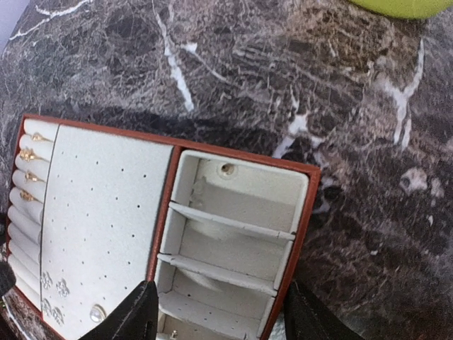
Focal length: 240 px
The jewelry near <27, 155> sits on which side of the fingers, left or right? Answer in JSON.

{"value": "left"}

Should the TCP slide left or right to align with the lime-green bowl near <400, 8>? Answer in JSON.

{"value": "right"}

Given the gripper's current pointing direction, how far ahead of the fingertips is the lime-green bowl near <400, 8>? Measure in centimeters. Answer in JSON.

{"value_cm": 4.2}

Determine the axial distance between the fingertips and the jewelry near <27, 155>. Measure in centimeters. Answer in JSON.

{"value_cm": 7.1}

